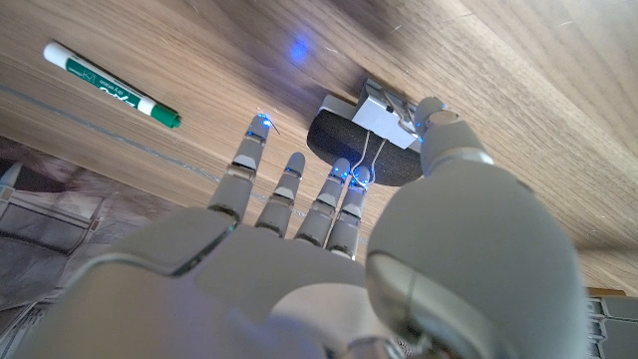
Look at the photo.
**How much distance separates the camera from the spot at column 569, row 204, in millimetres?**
230 millimetres, roughly.

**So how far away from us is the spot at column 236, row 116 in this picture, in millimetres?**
I'd estimate 244 millimetres.

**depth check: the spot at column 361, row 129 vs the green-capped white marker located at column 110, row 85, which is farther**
That's the green-capped white marker located at column 110, row 85.

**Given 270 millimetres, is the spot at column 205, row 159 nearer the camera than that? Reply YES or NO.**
NO.

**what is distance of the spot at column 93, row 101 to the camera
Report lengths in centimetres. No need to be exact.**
Around 29 centimetres.

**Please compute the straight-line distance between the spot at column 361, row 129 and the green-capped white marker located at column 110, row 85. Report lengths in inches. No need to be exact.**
I get 10 inches.

